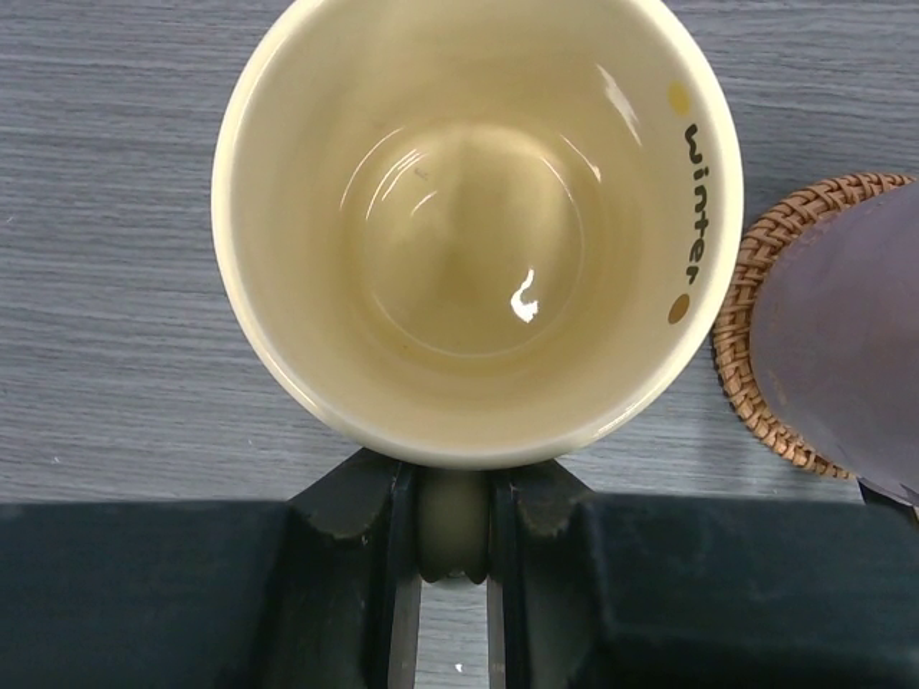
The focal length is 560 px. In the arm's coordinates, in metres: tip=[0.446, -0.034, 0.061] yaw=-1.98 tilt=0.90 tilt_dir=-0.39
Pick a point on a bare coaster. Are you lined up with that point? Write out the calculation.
Bare coaster: at (819, 201)
Spot straight below the gripper: (451, 410)
Error right in the picture ~ 0.115 m
Error up in the picture ~ 0.064 m
Picture right, in the arm's axes = (cos(yaw), sin(yaw)) = (cos(-1.98), sin(-1.98)) = (-0.398, -0.917)
Picture up, in the arm's axes = (-sin(yaw), cos(yaw)) = (0.917, -0.398)
Move = error right * picture right + error up * picture up = 0.115 * (-0.398, -0.917) + 0.064 * (0.917, -0.398) = (0.013, -0.131) m
Target = tip + move = (0.446, -0.034) + (0.013, -0.131) = (0.459, -0.165) m
Distance to move = sqrt(0.013**2 + (-0.131)**2) = 0.132 m
Lined up (within 0.02 m)? 0.132 >= 0.02, so no
